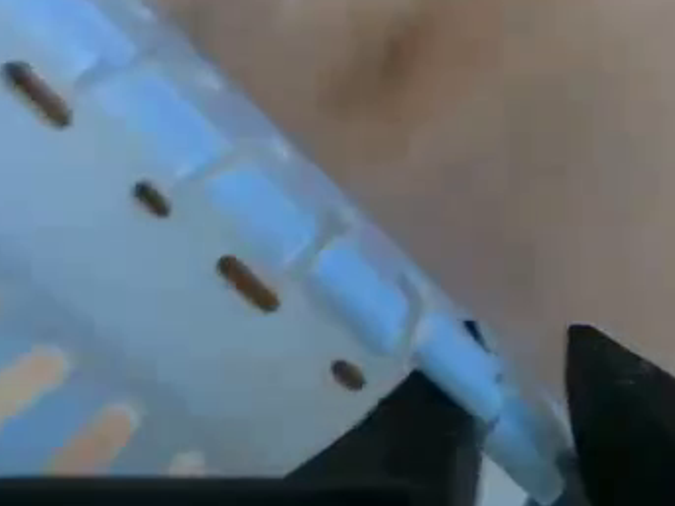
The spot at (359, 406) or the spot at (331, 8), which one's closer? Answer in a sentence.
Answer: Comparing the spot at (331, 8) with the spot at (359, 406), the nearer to the camera is the spot at (331, 8).
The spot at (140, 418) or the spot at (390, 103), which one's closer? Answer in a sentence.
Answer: Comparing the spot at (390, 103) with the spot at (140, 418), the nearer to the camera is the spot at (390, 103).
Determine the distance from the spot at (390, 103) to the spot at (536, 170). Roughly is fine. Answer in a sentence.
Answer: The 3D distance between the spot at (390, 103) and the spot at (536, 170) comes to 3 centimeters.
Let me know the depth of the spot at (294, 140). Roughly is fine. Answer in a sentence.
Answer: The spot at (294, 140) is at a depth of 12 centimeters.
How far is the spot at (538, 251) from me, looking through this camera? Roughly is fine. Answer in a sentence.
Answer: The image puts the spot at (538, 251) at a depth of 12 centimeters.
